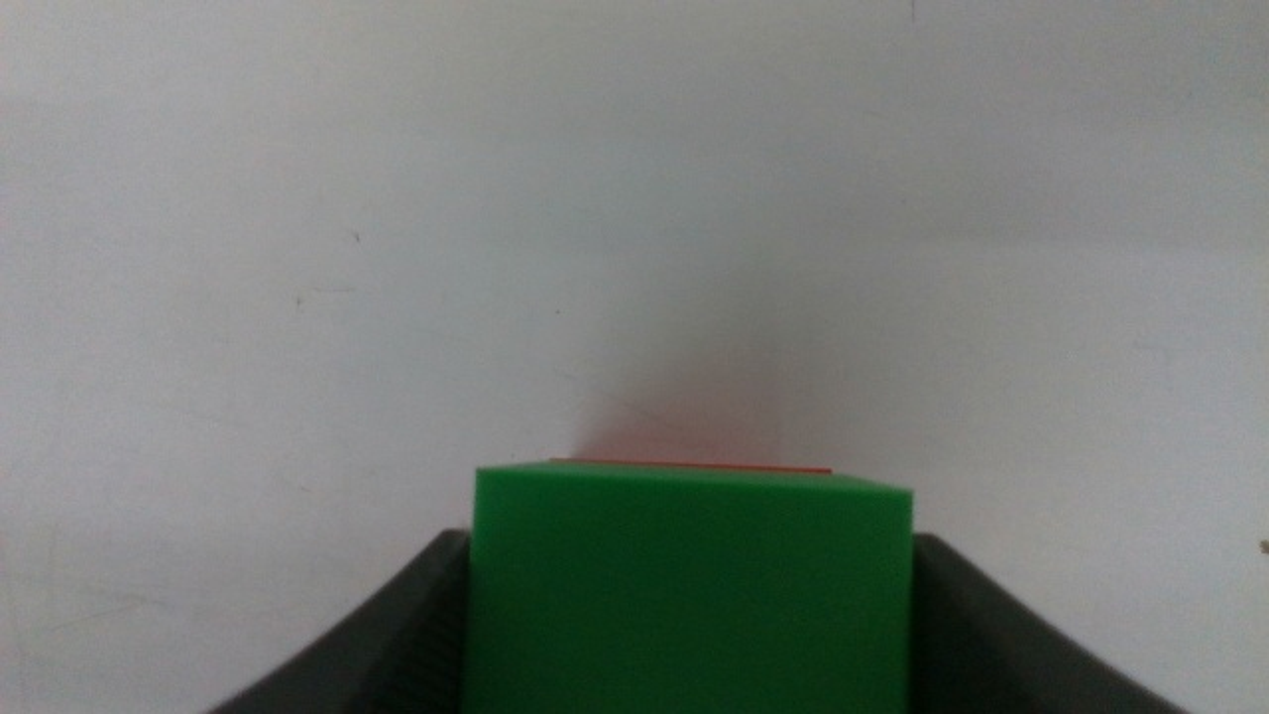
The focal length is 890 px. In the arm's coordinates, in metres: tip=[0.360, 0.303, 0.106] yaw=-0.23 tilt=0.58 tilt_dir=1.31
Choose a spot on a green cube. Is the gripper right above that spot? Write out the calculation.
Green cube: pixel (691, 594)
Going straight down, the gripper lands at: (676, 603)
Offset right in the image ≈ 0.001 m
Offset up in the image ≈ 0.002 m
Image right, in the arm's axes = (cos(yaw), sin(yaw)) = (cos(-0.23), sin(-0.23)) = (0.974, -0.228)
Image up, in the arm's axes = (-sin(yaw), cos(yaw)) = (0.228, 0.974)
Move = offset right × image right + offset up × image up = 0.001 × (0.974, -0.228) + 0.002 × (0.228, 0.974) = (0.001, 0.002) m
New position = tip + move = (0.360, 0.303) + (0.001, 0.002) = (0.361, 0.305) m
Length of the move = √(0.001² + 0.002²) = 0.002 m
Lined up (within 0.02 m)? 0.002 < 0.02, so yes
